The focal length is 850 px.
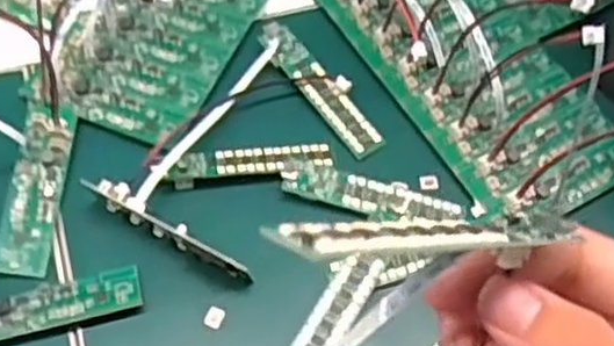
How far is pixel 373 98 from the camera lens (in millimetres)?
418

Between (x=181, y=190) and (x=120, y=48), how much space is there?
0.285 ft

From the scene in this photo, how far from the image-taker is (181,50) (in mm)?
426

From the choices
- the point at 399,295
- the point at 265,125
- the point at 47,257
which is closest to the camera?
the point at 399,295

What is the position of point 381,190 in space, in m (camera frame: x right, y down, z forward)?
(0.034, 0.008, 0.389)

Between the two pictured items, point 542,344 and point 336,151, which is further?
point 336,151

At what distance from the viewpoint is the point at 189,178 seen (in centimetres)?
38.8

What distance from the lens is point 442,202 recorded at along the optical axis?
0.39m

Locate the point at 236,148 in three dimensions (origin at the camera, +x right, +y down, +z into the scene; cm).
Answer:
(-3.3, -1.2, 40.0)

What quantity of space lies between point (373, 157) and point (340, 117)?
0.083ft

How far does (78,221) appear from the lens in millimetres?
381

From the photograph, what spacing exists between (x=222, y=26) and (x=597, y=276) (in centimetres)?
27.1

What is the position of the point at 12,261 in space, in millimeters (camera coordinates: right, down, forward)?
(-127, 38, 365)

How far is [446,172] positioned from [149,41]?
16.2 cm

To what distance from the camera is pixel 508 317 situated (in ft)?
0.65

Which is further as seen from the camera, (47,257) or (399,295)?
(47,257)

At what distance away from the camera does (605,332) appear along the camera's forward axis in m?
0.19

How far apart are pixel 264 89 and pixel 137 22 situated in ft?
0.25

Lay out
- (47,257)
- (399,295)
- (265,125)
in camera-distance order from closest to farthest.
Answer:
1. (399,295)
2. (47,257)
3. (265,125)

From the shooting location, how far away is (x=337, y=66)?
428 mm

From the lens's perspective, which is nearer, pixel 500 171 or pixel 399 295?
pixel 399 295

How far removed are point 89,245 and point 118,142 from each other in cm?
5.2

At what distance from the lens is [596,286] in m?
0.21
